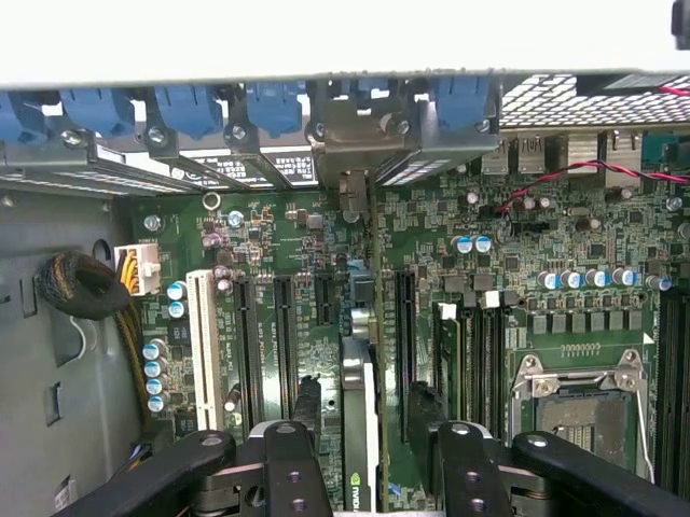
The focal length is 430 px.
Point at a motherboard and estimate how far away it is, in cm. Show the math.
Pixel: (521, 307)
Edges: (151, 369), (661, 308)
Size in the image = √((661 - 151)² + (369 - 308)²) = 514 px
Actual size ≈ 27.1 cm
Depth = focal length × actual size / size in the image = 430 × 27.1 / 514 = 22.7 cm
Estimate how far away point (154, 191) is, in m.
0.190
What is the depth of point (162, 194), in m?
0.207
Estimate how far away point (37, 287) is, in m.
0.153
